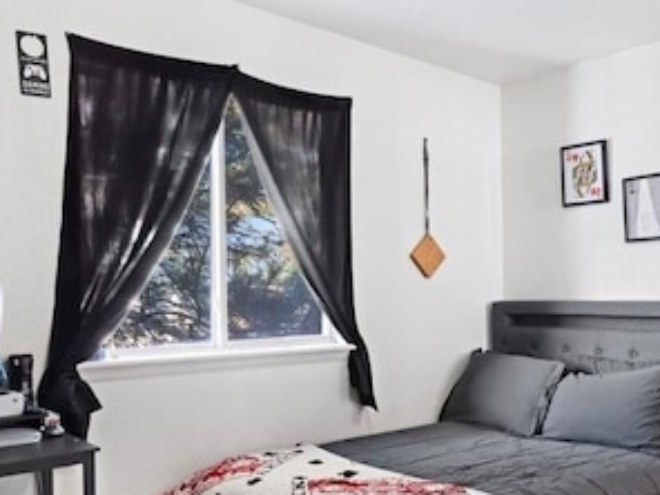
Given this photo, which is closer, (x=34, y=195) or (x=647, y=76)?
(x=34, y=195)

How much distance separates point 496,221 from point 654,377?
5.21ft

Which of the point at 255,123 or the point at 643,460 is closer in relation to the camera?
the point at 643,460

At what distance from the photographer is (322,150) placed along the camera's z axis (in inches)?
139

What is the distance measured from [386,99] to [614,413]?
1935mm

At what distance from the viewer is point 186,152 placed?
3140mm

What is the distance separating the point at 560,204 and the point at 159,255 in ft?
7.15

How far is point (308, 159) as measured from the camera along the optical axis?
3496 mm

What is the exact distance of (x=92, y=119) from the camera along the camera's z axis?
2.97 metres

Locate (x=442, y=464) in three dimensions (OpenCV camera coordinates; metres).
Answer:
(0.43, 0.84, 2.76)

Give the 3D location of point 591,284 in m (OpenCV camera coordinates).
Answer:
(1.41, 0.19, 3.82)

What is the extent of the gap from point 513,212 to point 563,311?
0.73 m

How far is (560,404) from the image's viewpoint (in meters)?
3.21

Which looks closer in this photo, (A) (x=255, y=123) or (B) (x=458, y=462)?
(B) (x=458, y=462)

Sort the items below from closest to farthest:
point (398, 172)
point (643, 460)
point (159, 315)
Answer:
point (643, 460), point (159, 315), point (398, 172)

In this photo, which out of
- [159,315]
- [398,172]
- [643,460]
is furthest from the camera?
[398,172]

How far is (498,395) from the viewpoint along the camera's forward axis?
354 centimetres

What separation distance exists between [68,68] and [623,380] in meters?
2.51

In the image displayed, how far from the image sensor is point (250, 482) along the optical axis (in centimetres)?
265

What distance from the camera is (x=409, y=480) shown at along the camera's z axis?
2490 mm

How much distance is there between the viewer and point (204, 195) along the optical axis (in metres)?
3.33

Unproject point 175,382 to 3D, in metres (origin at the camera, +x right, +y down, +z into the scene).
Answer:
(-0.60, 0.55, 3.07)

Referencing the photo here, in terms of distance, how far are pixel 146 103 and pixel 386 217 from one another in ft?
4.18
